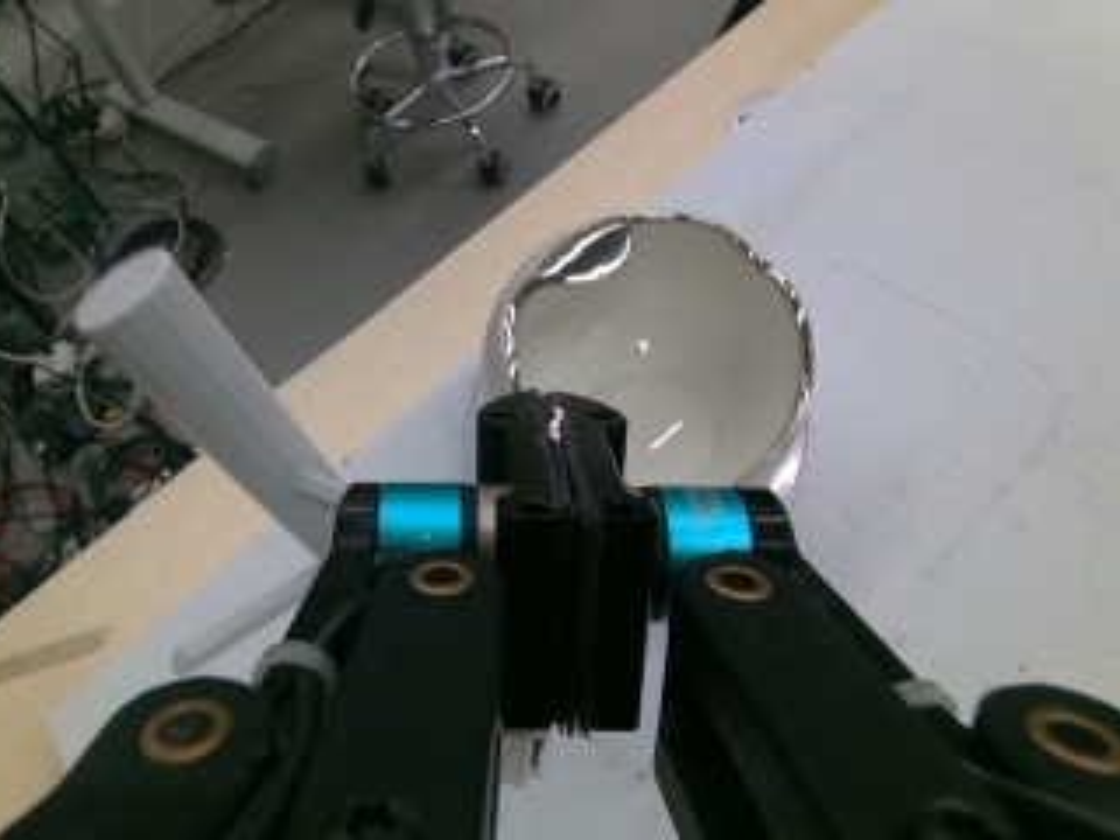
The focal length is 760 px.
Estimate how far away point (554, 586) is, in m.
0.086
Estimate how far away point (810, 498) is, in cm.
35.5
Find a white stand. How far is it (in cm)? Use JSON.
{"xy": [239, 148], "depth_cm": 153.2}
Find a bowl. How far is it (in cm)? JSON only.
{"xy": [649, 320], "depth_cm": 36.0}
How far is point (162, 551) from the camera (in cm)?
42.6
